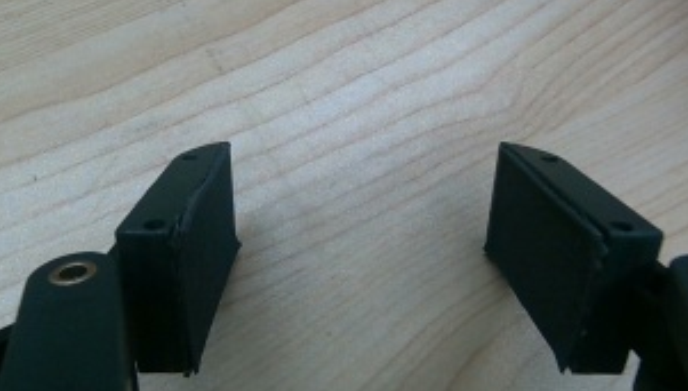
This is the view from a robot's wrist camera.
Relative to the camera, the spot at pixel column 17, row 138 sits at a depth of 11.8 cm.
Relative to the camera, the spot at pixel column 472, row 261 sits at a depth of 10.8 cm.
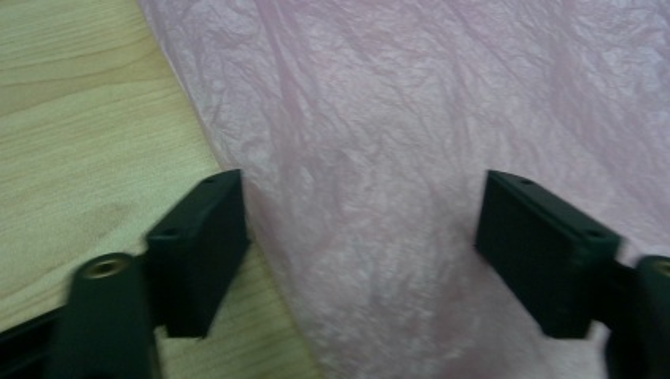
Relative to the camera, the spot at pixel column 378, row 59 sits at a depth of 12.9 cm.
Relative to the camera, the spot at pixel column 161, row 127 sits at a depth of 11.8 cm.
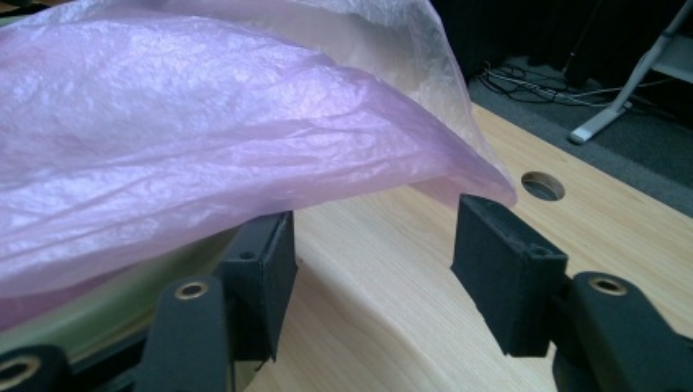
Relative to the camera, the spot at pixel column 546, row 358 sits at a depth of 28.0 cm.
Relative to the camera, the spot at pixel column 249, row 203 sits at a depth of 10.0 cm.
